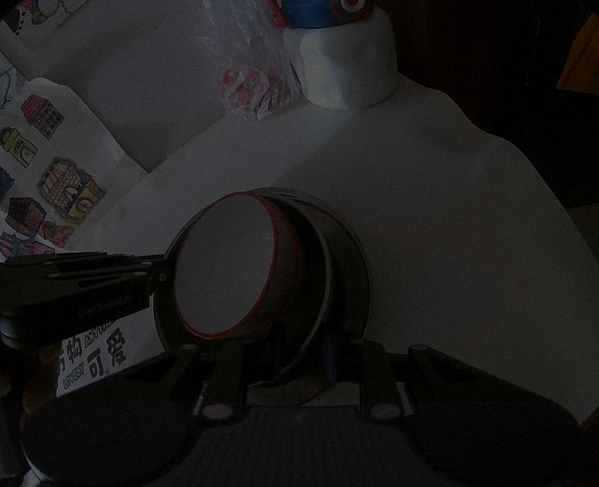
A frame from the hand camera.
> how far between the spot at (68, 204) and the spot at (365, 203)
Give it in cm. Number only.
39.1
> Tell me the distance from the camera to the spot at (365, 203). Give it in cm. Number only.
23.7
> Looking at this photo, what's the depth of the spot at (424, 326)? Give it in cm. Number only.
18.2
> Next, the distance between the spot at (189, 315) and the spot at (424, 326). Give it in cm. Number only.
15.5
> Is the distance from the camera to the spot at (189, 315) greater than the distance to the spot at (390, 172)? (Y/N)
N
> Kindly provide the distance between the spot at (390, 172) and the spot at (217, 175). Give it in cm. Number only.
18.5
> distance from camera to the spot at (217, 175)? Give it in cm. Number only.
30.5
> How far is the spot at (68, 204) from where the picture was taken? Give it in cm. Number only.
30.5
